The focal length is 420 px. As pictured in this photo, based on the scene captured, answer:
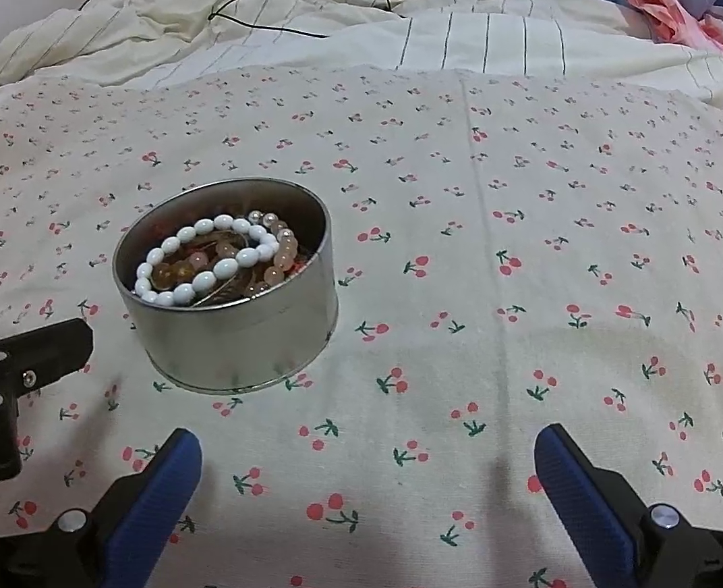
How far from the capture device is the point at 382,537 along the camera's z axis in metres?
0.12

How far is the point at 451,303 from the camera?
0.600 feet

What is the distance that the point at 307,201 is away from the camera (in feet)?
0.62

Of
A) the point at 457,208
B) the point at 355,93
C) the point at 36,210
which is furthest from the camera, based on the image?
the point at 355,93

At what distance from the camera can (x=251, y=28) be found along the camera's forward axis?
615 millimetres

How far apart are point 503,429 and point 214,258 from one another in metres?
0.15

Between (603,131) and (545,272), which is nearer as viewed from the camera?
(545,272)

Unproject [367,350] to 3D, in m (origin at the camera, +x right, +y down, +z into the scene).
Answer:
(0.003, 0.024, 0.172)

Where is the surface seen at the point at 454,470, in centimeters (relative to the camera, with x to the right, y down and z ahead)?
(3.2, 6.1, 13.3)

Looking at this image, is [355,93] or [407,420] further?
[355,93]

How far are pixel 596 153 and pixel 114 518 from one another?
0.36 metres

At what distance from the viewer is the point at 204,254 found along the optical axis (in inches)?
7.55

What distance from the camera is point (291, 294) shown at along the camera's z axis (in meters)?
0.15

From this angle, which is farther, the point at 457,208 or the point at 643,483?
the point at 457,208

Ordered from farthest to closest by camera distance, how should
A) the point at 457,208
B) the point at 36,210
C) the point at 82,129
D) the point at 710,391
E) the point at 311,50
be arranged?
the point at 311,50 → the point at 82,129 → the point at 36,210 → the point at 457,208 → the point at 710,391

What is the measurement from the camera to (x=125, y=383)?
16.4 centimetres

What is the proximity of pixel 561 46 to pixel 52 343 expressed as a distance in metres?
0.65

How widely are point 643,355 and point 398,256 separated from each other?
13.0 centimetres

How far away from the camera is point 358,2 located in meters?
0.72

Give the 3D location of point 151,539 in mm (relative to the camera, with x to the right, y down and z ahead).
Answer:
(-46, 52, 69)

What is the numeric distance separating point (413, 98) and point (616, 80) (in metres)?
0.34

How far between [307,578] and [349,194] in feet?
0.71

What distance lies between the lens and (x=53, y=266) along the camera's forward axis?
22.4cm
